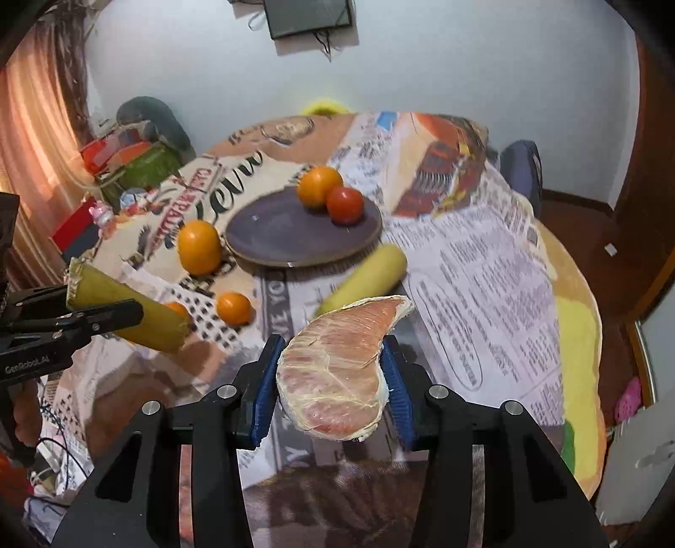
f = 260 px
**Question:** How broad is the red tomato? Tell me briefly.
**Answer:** Roughly 4.6 centimetres.

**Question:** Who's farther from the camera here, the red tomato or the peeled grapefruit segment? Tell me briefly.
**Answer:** I'd go with the red tomato.

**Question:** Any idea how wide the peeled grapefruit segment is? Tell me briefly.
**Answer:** 4.1 centimetres, roughly.

